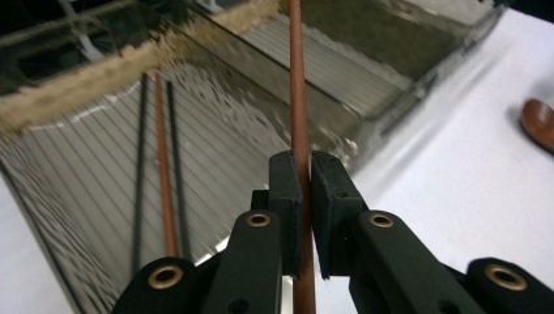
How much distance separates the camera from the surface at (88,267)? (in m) 0.16m.
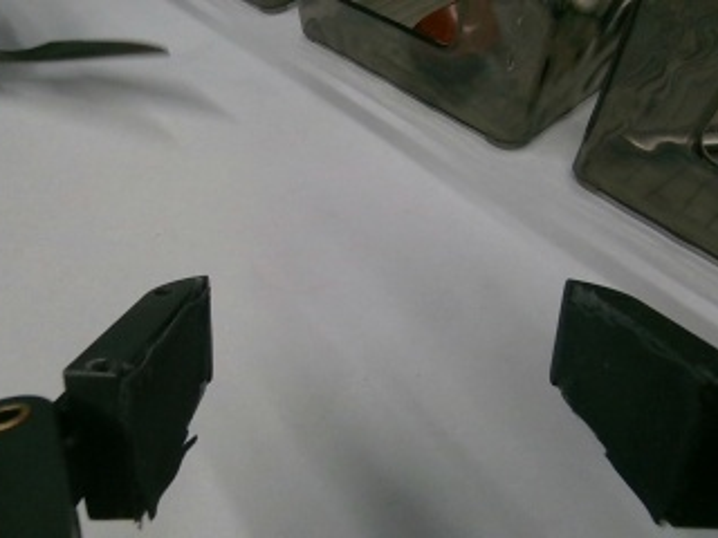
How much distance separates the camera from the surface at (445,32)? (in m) 0.22m.
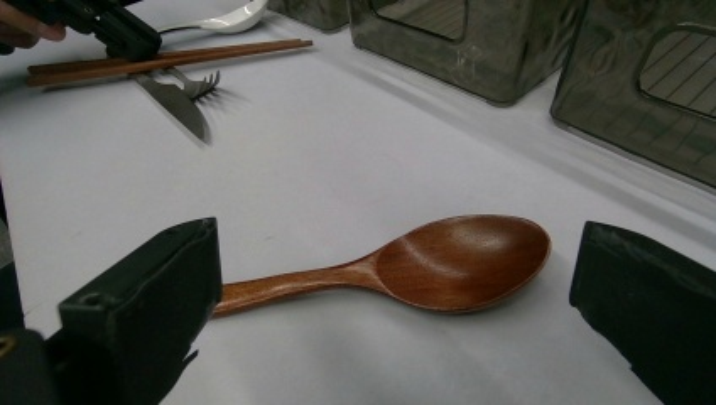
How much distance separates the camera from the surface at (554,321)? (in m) 0.13m.
